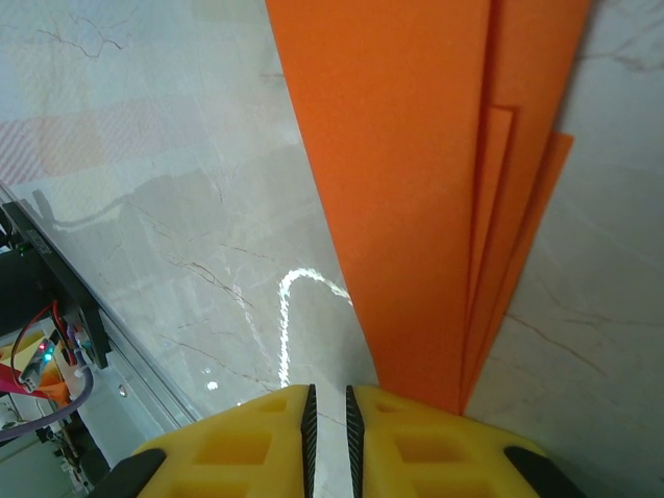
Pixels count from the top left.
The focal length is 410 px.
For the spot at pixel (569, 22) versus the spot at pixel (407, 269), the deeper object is the spot at pixel (407, 269).
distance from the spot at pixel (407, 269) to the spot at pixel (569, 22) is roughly 40 mm
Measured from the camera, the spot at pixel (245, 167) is 93 mm away.
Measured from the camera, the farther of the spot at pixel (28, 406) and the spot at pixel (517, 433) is the spot at pixel (28, 406).
